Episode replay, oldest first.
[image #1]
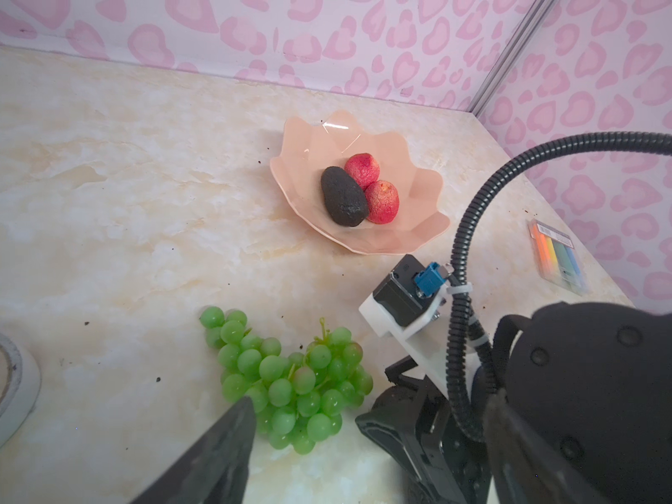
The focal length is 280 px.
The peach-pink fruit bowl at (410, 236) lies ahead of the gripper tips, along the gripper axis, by 29.5cm.
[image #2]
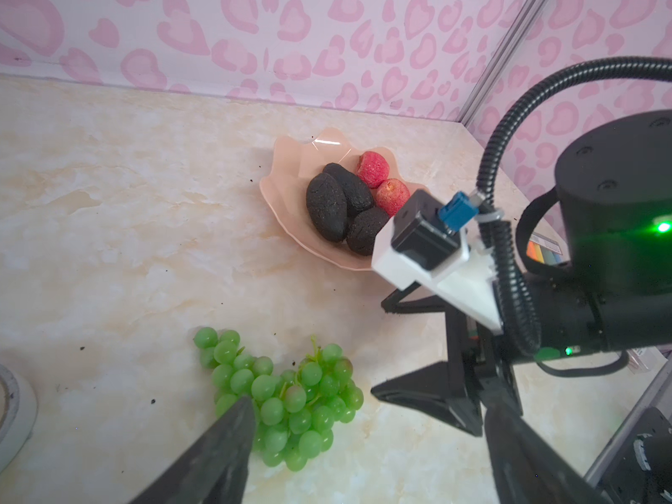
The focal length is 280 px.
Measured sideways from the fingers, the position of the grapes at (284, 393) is 6.6cm to the left.
